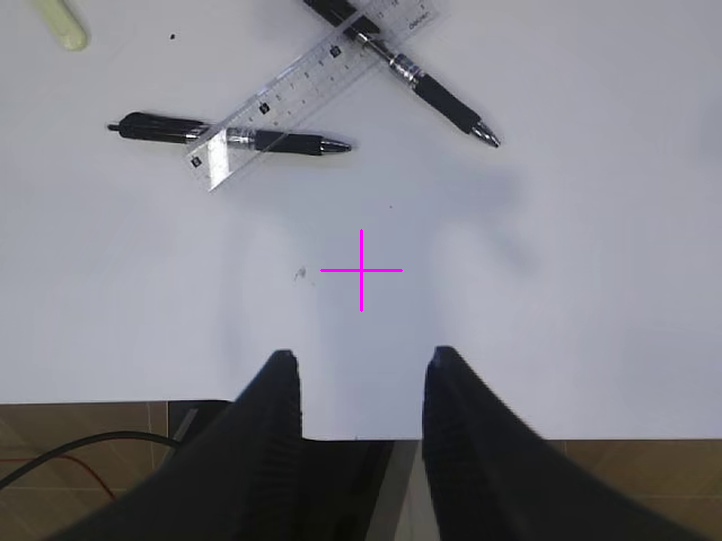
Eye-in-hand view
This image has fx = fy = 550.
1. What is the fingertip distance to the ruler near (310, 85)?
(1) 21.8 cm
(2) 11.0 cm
(1)
